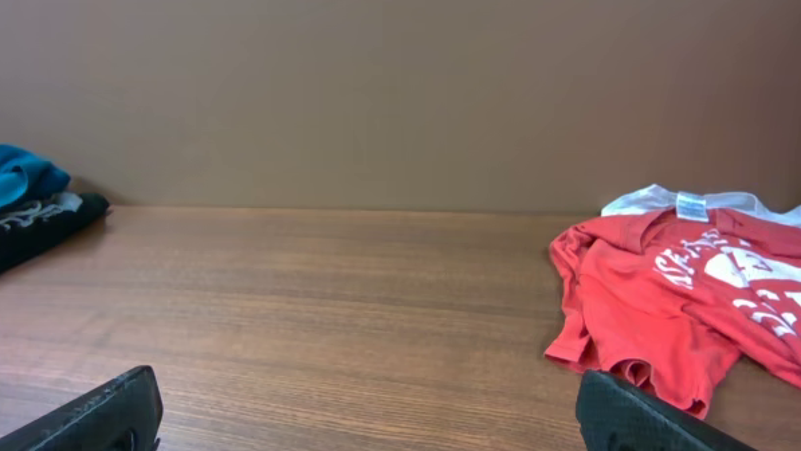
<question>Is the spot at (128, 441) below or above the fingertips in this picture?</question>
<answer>below</answer>
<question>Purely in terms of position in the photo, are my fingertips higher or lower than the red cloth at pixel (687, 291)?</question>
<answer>lower</answer>
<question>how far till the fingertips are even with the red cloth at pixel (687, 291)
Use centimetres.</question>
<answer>26.1 cm</answer>
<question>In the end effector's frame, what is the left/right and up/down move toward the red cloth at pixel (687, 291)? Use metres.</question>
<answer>0.277 m to the right; 0.142 m down</answer>
